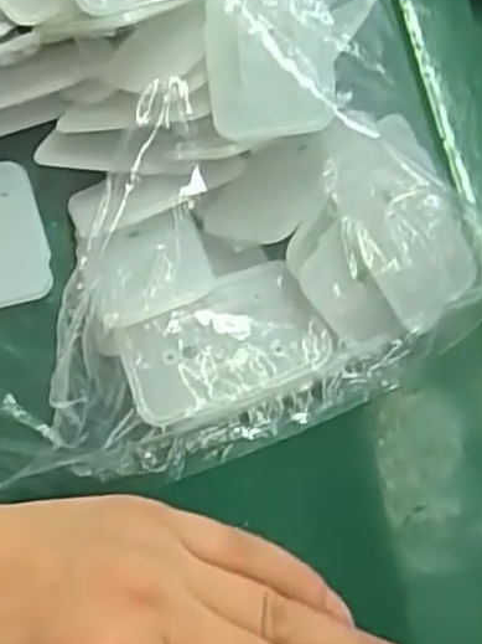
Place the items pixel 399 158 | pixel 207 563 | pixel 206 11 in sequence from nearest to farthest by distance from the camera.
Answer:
pixel 207 563
pixel 399 158
pixel 206 11

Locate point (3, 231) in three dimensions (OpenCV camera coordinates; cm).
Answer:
(-9.4, -3.6, 32.3)

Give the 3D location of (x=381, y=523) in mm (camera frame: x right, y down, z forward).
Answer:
(45, 65, 267)

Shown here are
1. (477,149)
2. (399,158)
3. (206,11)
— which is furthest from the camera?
(477,149)

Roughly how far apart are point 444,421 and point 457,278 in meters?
0.048

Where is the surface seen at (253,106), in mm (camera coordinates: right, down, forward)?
(4, -74, 282)

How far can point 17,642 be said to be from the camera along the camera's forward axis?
0.201m

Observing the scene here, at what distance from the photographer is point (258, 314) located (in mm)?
282

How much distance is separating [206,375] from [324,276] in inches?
2.02

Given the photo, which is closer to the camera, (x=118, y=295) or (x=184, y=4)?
(x=118, y=295)

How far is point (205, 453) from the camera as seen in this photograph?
26.9cm

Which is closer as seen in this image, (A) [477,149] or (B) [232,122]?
(B) [232,122]

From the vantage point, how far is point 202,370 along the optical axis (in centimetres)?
27.6

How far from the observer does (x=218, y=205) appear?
12.04 inches

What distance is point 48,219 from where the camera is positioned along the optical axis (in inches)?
13.15

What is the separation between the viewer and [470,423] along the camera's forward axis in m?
0.276

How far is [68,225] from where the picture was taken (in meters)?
0.332

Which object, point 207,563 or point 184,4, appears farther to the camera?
point 184,4

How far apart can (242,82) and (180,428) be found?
0.120 meters

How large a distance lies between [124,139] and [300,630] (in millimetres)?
186

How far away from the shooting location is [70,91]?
1.078ft

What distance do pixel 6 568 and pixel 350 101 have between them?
0.583 feet
